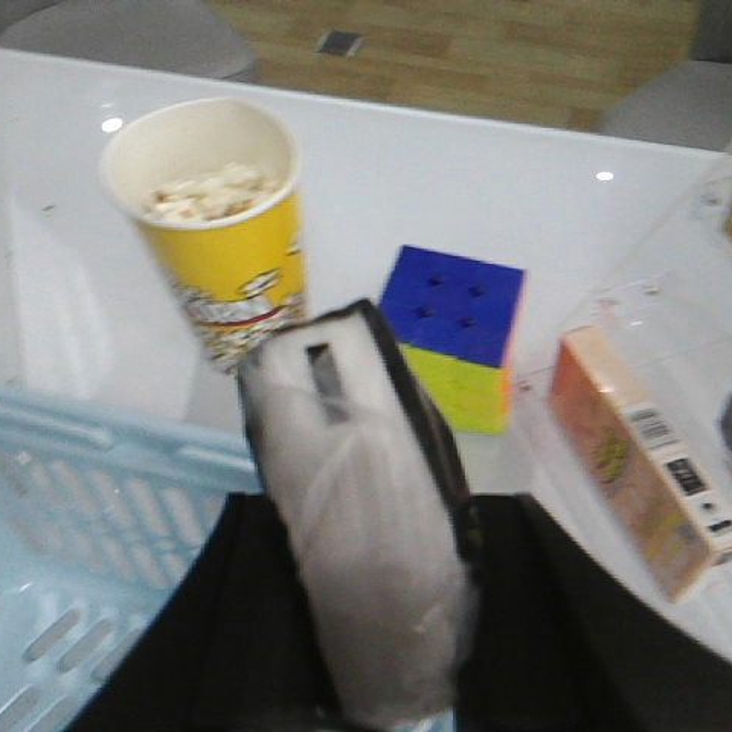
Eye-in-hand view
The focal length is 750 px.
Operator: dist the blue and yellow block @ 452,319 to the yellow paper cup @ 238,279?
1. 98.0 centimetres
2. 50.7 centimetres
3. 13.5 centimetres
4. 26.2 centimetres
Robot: 3.
